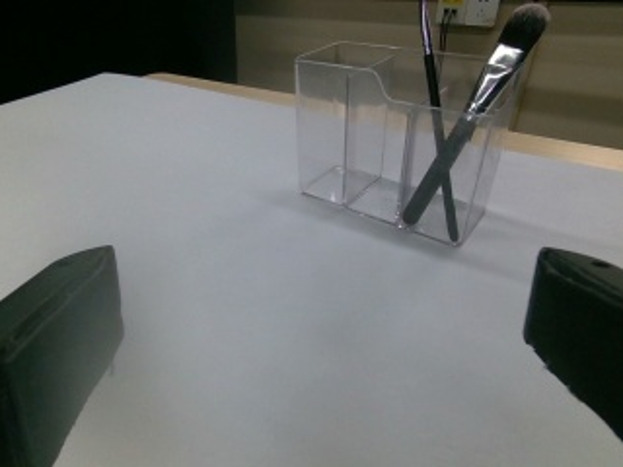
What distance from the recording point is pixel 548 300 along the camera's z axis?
85mm

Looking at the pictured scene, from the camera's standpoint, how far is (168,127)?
0.446m

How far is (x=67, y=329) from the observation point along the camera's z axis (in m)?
0.067

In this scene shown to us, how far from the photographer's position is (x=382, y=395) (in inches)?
7.35

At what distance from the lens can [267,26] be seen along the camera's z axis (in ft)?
5.310

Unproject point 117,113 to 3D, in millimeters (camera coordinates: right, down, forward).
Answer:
(-231, -143, 488)

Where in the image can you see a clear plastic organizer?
[394,137]

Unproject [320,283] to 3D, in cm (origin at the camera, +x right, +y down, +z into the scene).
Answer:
(0.5, 2.9, 24.6)

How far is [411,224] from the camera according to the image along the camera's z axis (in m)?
0.281

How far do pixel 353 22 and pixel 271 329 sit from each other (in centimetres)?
146.9

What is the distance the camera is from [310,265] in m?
0.259

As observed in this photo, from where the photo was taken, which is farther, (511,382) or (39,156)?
(39,156)

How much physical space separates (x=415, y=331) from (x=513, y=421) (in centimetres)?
5.6

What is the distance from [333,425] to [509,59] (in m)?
0.220

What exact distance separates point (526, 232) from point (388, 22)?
1.320m

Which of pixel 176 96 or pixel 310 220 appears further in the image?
pixel 176 96

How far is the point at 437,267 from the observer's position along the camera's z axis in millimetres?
256

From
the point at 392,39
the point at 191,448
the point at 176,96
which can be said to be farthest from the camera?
the point at 392,39
